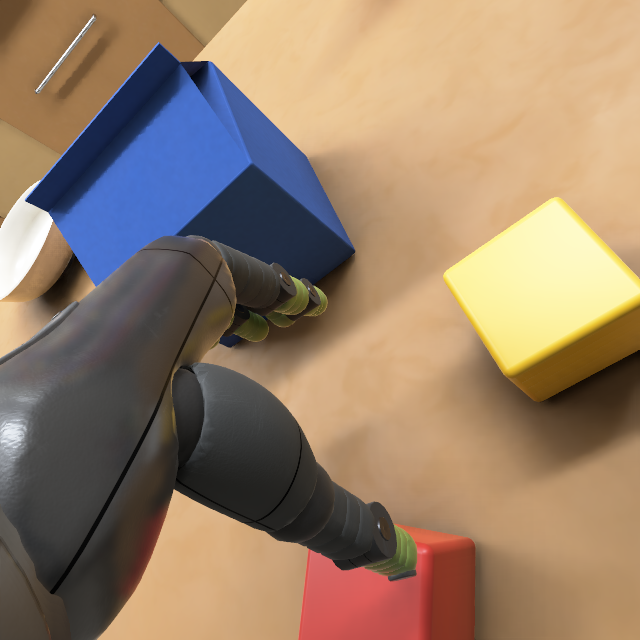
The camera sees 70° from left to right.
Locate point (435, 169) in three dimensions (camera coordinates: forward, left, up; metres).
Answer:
(0.311, -0.078, 0.102)

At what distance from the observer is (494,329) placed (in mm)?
192

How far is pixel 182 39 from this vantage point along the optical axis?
6.530 ft

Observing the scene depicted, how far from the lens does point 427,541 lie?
0.624 feet

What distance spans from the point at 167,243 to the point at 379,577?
15.4cm

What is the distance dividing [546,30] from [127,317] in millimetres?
330

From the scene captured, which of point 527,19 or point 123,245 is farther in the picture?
point 527,19

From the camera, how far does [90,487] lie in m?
0.070

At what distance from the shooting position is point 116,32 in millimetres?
1894

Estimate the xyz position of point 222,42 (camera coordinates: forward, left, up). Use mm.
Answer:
(551, 117, 334)

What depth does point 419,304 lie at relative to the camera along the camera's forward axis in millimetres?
285

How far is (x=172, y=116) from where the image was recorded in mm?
254

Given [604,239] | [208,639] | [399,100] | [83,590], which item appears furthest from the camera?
[399,100]

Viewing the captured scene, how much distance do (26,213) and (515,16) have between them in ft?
2.075

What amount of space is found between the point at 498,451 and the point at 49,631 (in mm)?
215

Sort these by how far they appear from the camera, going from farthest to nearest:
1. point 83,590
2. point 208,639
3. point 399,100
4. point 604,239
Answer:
point 399,100 → point 208,639 → point 604,239 → point 83,590

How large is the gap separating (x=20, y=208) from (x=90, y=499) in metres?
0.701

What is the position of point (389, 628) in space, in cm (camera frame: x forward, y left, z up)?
(17.8, -2.7, -12.0)

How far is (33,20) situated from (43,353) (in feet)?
7.592

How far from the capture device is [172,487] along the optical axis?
0.290 feet

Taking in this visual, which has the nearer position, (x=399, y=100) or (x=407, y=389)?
(x=407, y=389)

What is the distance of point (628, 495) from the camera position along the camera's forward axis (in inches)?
7.75
